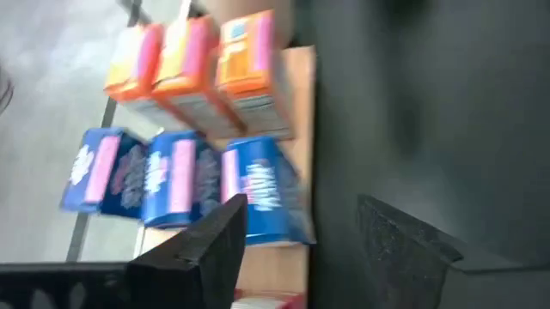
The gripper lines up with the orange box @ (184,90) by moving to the left.
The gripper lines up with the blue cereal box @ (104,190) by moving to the left.
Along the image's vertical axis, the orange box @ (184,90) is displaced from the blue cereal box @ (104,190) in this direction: up.
